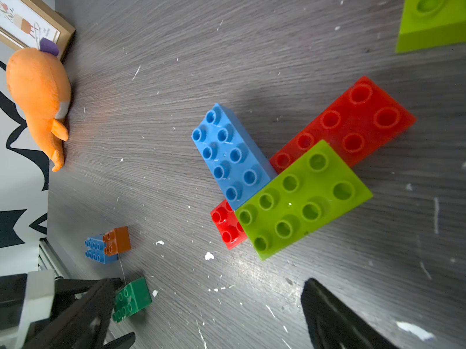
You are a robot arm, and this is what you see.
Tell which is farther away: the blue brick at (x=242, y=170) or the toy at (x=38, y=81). The toy.
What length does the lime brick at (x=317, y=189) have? Approximately 6.0 centimetres.
